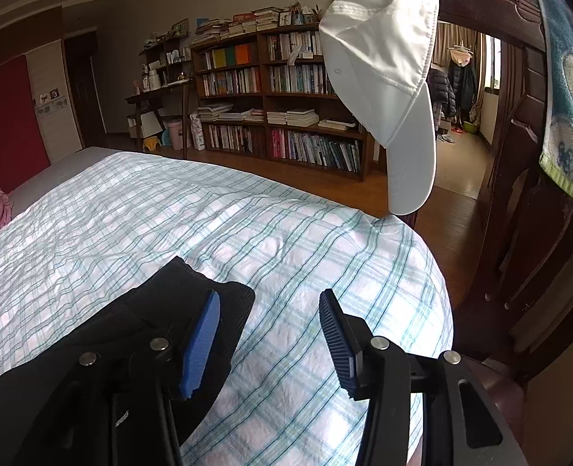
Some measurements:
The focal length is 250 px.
Measure how far the spot at column 125, row 108 and the spot at column 148, row 86 are from each other. Give it in centimetres. Reply in plain English. -> Around 155 centimeters, point to point.
From the viewpoint of this shot, is the spot at column 306, row 103 under 82 centimeters away? (yes/no) -> No
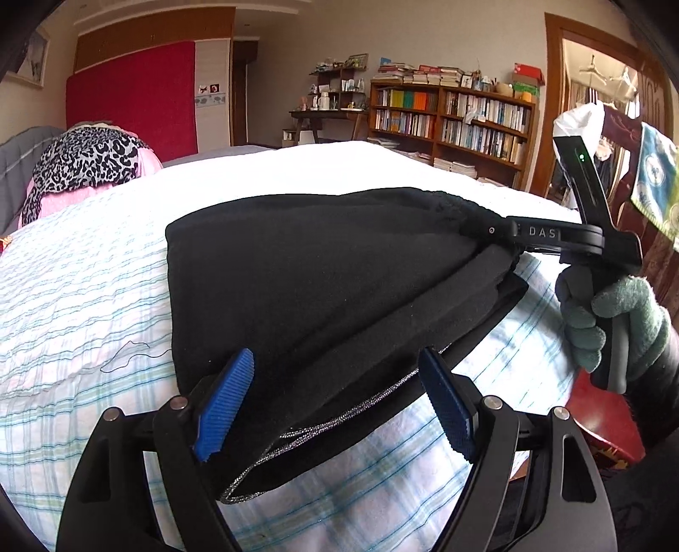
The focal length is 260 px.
Measure how far the spot at column 183, row 250 and the spot at column 388, row 92 are from each other. Give it in centimetres. Reply in plain English. -> Around 278 centimeters, point to point.
From the viewpoint of this shot, is the spot at column 249, row 65 under 1000 centimeters away? (yes/no) -> Yes
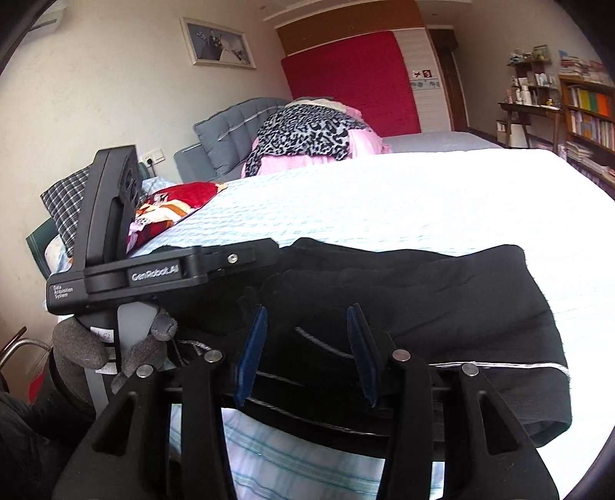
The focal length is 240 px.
Measure how far the spot at column 207, row 180 and the spot at column 113, row 183 are from each other. Give it in centimetres. Reply in plain English. -> Around 153 centimeters, point to point.
From the viewpoint of this shot, is the spot at column 420, row 94 under 100 centimeters away? (yes/no) -> No
